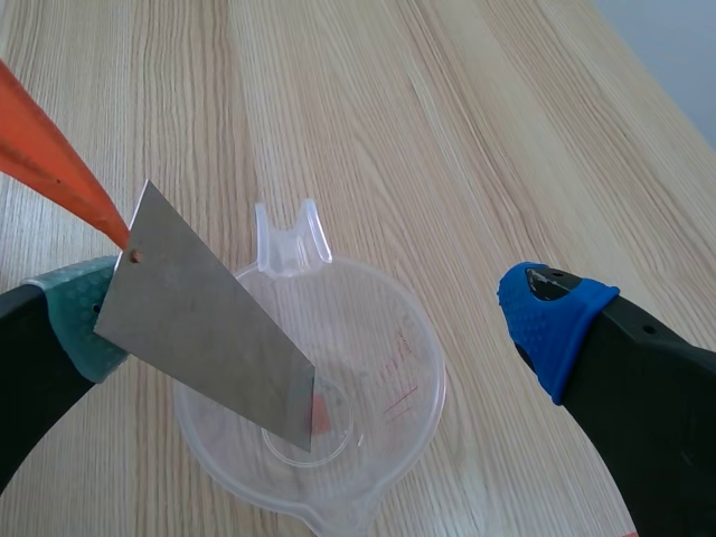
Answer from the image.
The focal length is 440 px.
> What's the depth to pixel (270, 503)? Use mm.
Roughly 210 millimetres.
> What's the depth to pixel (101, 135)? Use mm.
Roughly 305 millimetres.
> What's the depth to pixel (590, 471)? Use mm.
Roughly 240 millimetres.
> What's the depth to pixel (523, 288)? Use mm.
Roughly 102 millimetres.
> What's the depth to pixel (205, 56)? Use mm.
Roughly 359 millimetres.
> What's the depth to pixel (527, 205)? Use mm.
Roughly 330 millimetres.
